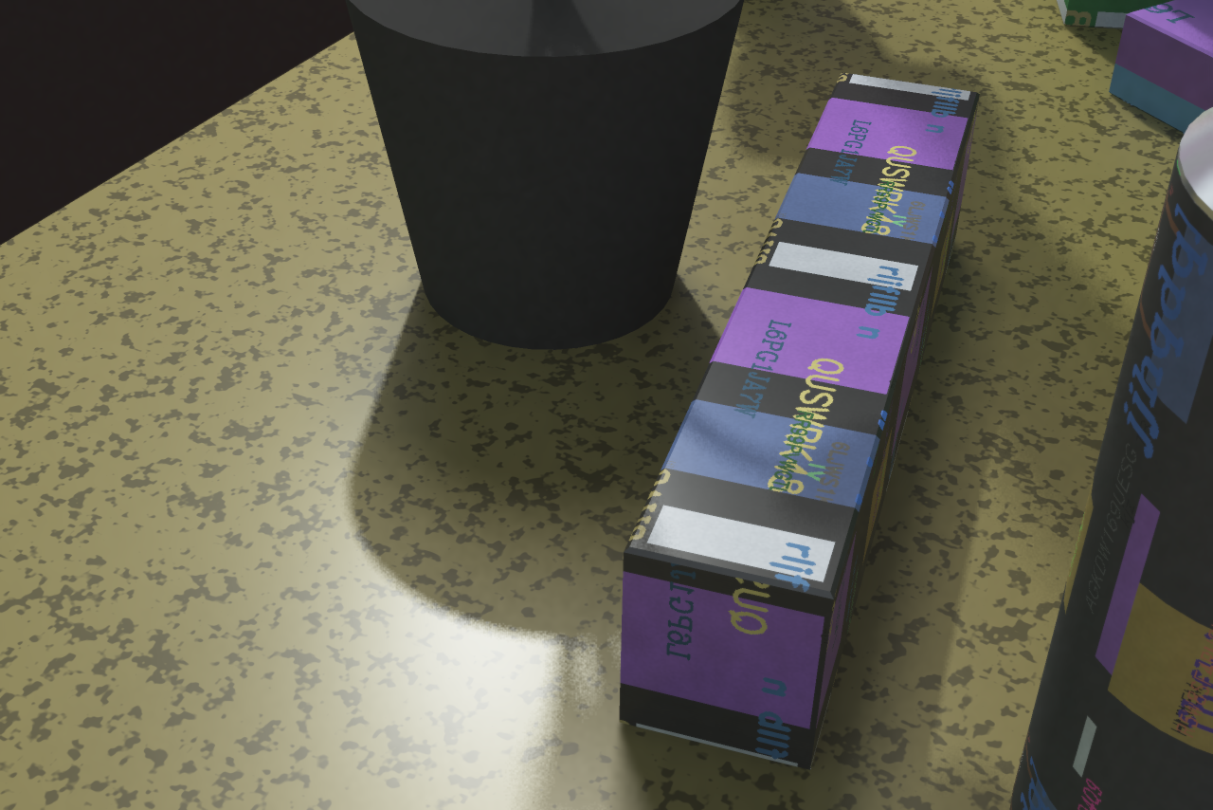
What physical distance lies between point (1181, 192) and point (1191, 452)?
0.032 meters

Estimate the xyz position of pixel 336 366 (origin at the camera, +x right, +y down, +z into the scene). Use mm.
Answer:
(-64, -9, 380)

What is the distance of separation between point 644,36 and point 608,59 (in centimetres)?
1.1

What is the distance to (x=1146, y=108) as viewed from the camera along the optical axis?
487 millimetres

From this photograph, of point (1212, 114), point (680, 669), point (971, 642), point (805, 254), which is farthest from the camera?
point (805, 254)

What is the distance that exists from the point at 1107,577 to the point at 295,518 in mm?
177

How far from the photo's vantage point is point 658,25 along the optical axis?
338 millimetres

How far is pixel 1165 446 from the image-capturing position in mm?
204

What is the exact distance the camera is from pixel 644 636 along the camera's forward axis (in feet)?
0.909

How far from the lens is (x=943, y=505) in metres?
0.343

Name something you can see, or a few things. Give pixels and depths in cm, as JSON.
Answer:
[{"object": "box", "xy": [796, 433], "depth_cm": 29.1}]

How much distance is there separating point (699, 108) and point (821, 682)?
14.3 centimetres

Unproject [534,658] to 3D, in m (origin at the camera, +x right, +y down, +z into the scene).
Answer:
(-0.014, 0.048, 0.306)

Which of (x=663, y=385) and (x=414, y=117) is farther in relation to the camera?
(x=663, y=385)

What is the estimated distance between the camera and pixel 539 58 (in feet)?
1.067

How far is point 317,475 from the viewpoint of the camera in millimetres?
348

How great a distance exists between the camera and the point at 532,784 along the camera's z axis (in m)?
0.282

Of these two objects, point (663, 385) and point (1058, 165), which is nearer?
point (663, 385)
